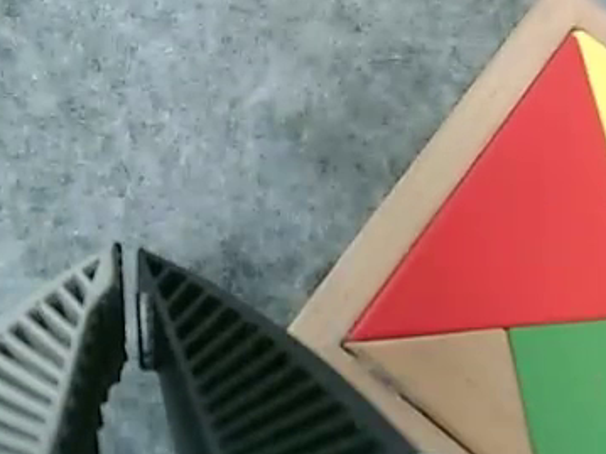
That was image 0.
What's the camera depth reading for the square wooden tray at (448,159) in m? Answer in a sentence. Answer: That's 0.174 m.
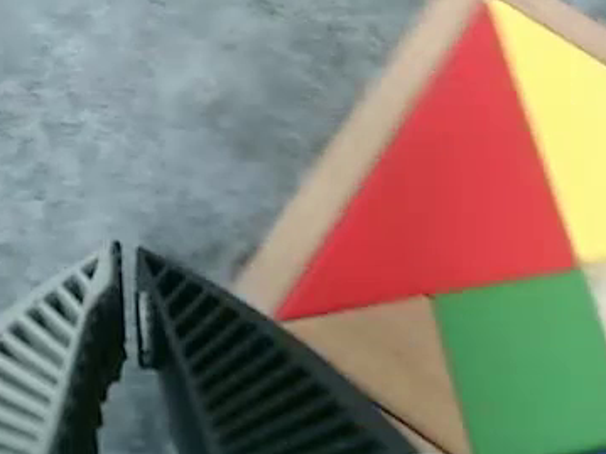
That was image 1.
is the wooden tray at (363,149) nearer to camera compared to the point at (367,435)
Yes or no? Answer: no
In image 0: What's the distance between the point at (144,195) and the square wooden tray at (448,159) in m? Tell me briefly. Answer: Around 0.068 m.
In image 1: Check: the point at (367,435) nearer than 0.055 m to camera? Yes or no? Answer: no
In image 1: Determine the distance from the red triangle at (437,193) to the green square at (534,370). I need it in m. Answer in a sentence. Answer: I get 0.041 m.
